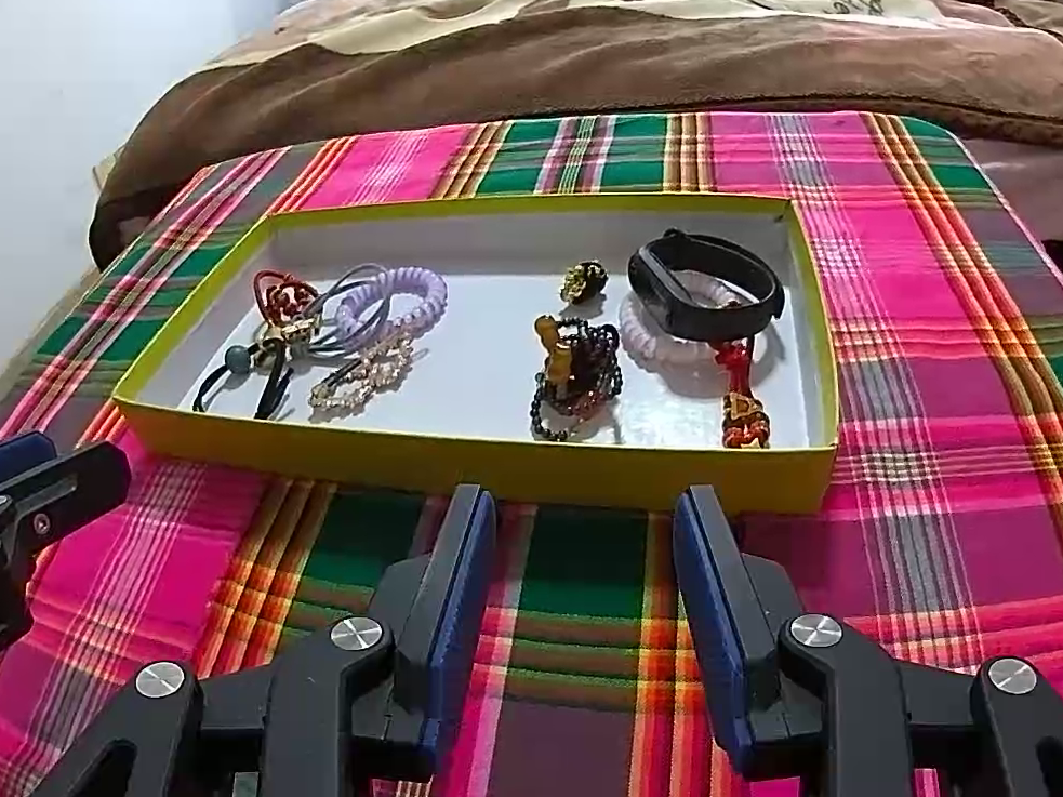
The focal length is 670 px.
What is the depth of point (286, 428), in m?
0.209
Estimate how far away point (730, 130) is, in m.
0.430
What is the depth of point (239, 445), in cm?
22.4
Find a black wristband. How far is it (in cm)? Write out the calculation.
Position in the image: (652, 270)
Endpoints: (628, 275), (783, 303)
Span in pixels = √((783 - 628)² + (303 - 275)²) = 158 px
True span ≈ 6.4 cm
Distance from the camera = focal length × true span / span in pixels = 670 × 6.4 / 158 = 27.1 cm
